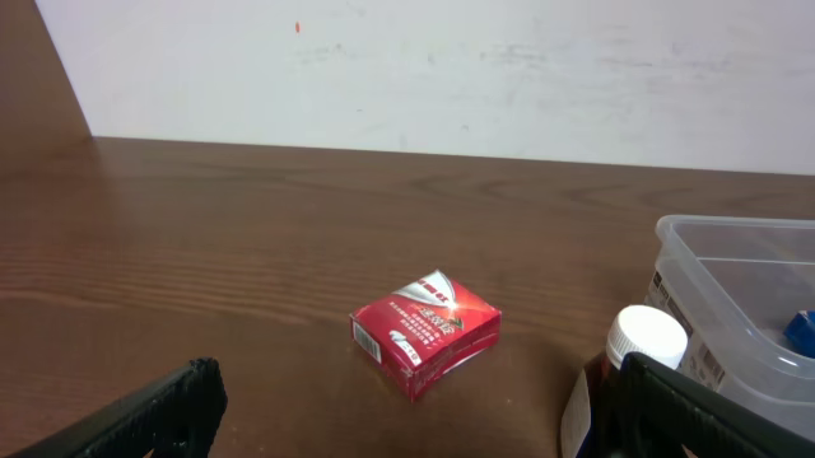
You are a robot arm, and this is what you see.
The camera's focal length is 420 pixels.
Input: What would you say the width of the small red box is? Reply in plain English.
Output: The real width of the small red box is roughly 8.6 cm.
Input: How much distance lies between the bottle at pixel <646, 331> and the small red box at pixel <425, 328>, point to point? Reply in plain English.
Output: Measured in 3D, the distance from the bottle at pixel <646, 331> to the small red box at pixel <425, 328> is 13.7 cm.
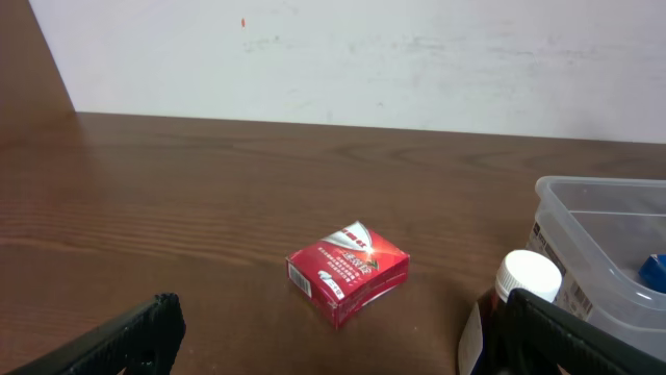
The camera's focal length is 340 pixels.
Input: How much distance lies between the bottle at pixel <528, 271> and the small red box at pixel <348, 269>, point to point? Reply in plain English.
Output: Measured in 3D, the distance from the bottle at pixel <528, 271> to the small red box at pixel <348, 269> is 13.7 cm.
